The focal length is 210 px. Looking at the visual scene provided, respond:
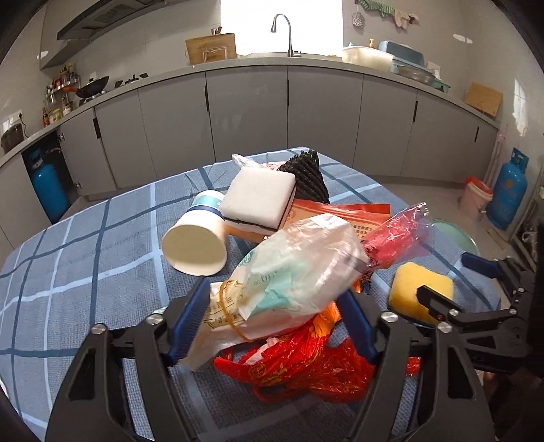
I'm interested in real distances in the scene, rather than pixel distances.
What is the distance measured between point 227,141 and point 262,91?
1.122ft

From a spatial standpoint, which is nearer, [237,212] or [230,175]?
[237,212]

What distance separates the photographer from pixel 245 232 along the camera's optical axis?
184 millimetres

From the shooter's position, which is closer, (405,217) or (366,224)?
(405,217)

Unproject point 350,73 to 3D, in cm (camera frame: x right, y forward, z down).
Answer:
(43.2, 85.1, -79.6)

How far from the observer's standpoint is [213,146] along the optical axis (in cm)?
112.0

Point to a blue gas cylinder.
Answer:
(508, 190)

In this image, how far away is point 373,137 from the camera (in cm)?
108.9

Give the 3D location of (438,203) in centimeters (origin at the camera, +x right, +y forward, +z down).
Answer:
(121.2, 114.7, -14.2)

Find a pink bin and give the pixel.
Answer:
(474, 197)

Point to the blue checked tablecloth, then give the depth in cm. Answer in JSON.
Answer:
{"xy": [102, 258], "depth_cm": 22.3}

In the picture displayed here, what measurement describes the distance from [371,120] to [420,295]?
1.198m

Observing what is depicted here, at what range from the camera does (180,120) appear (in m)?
0.999

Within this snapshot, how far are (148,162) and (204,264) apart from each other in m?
1.250

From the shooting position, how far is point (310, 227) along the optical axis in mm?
97

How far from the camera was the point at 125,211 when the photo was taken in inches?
11.97

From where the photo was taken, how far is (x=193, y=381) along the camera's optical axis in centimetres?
12.5

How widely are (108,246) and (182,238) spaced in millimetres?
166

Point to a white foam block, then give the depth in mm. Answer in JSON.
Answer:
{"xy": [258, 201], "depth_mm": 172}

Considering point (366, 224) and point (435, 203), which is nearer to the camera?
point (366, 224)

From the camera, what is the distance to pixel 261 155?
438 mm

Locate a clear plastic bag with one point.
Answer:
(299, 272)

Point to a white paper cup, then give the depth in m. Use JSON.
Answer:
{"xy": [194, 245], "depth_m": 0.190}
